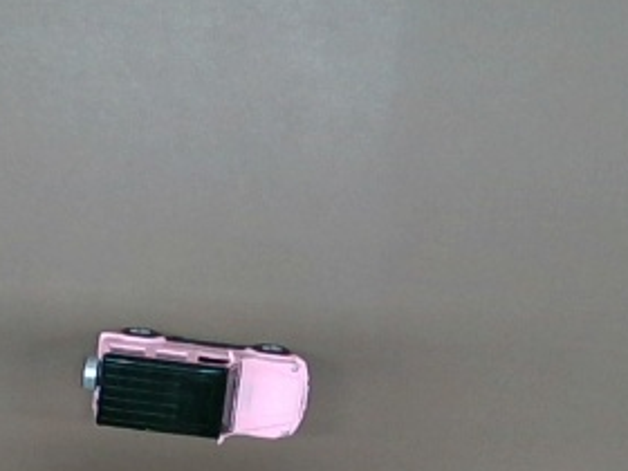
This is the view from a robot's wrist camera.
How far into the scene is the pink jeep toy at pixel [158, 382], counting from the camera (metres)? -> 0.485 metres
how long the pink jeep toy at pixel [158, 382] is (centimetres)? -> 13.0 centimetres
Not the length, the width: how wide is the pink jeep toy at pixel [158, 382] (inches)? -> 2.1 inches
